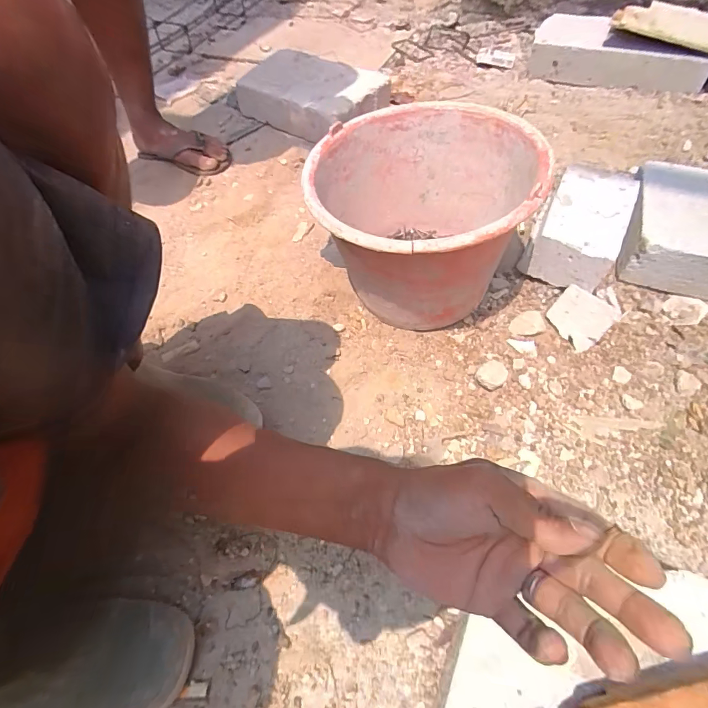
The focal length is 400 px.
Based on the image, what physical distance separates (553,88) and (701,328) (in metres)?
0.68

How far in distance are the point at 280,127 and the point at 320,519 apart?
0.89 m

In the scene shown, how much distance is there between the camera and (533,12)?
102.2 cm

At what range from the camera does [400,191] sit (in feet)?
1.98

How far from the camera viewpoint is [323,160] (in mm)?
502

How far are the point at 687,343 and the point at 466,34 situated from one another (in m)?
1.06

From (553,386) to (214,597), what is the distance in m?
0.47

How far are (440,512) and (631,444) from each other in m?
0.36

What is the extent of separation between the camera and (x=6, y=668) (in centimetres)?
33.5

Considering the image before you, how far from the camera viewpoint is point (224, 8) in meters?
1.32

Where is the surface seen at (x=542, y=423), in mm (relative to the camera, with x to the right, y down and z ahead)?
(233, 86, 490)

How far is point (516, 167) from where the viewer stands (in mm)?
500

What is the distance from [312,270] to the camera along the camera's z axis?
65.9cm

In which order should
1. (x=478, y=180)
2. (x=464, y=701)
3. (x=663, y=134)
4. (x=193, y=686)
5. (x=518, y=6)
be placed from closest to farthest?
(x=464, y=701), (x=193, y=686), (x=478, y=180), (x=663, y=134), (x=518, y=6)

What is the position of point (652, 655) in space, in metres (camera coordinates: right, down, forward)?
(0.239, 0.241, 0.317)

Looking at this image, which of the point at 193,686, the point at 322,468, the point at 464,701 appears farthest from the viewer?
the point at 193,686

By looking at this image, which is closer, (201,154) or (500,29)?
(201,154)

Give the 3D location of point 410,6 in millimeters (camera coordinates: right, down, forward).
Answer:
(182, -1127, 1286)

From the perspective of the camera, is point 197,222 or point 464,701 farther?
point 197,222

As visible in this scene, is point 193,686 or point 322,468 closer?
point 322,468

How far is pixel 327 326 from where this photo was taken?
0.59 meters

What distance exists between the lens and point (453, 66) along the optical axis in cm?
104.3

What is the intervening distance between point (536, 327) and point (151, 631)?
1.854 feet
